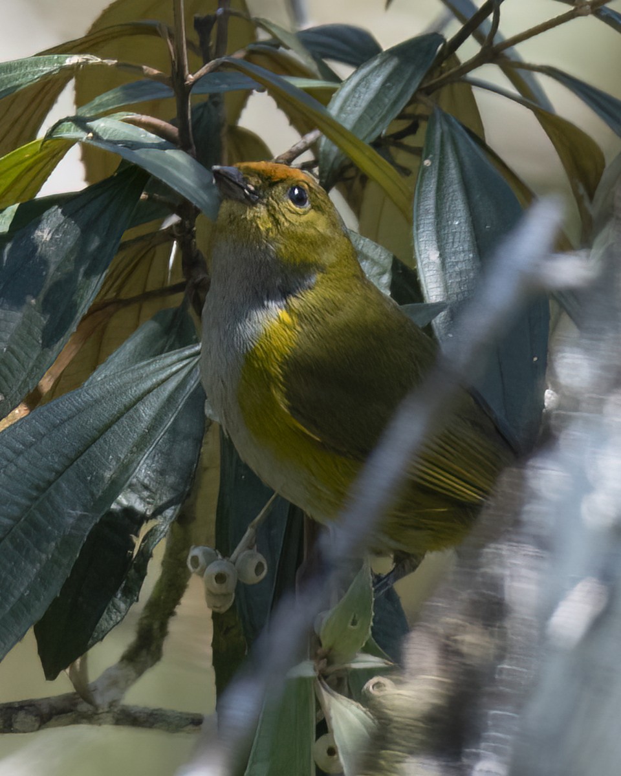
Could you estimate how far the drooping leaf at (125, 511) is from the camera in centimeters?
25.2 cm from the camera.
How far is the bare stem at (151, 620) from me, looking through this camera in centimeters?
It's about 30.2 cm away.
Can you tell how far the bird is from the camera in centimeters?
24.9 cm or so.
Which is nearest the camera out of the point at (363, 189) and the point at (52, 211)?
The point at (52, 211), it seems.
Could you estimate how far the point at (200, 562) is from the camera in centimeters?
23.5 cm from the camera.
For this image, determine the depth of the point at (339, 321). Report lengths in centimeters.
I'd estimate 25.3 cm.
